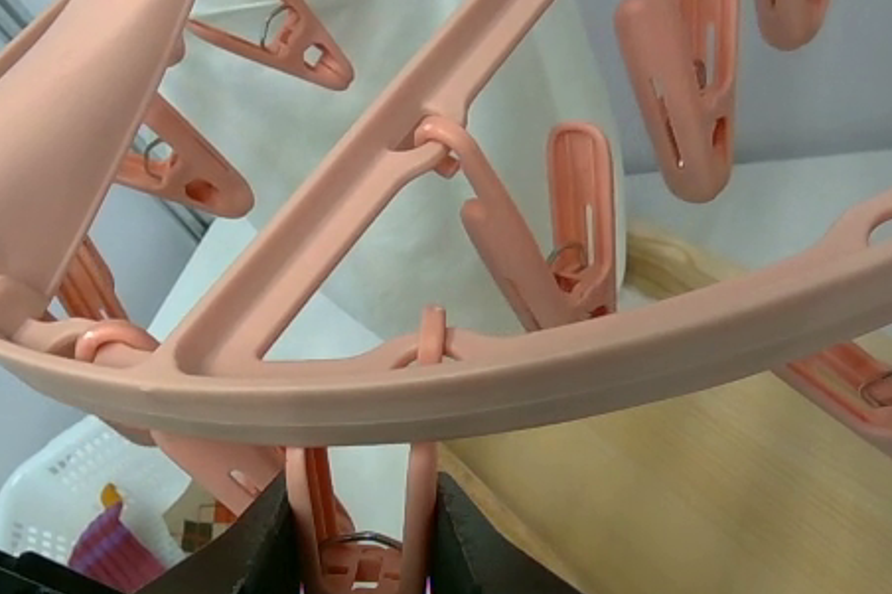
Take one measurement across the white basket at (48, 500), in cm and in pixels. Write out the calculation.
Real size ≈ 15.6 cm
Edges: (3, 486), (178, 496)
Size in pixels = √((178 − 3)² + (496 − 486)²) = 175 px
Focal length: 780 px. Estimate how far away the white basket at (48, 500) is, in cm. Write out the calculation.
Distance from the camera = focal length × real size / size in pixels = 780 × 15.6 / 175 = 69.5 cm
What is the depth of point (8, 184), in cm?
13.9
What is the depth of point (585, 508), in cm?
51.7
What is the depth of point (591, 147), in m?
0.17
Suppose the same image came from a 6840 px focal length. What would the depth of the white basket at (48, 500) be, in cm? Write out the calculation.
Distance from the camera = focal length × real size / size in pixels = 6840 × 15.6 / 175 = 609.7 cm
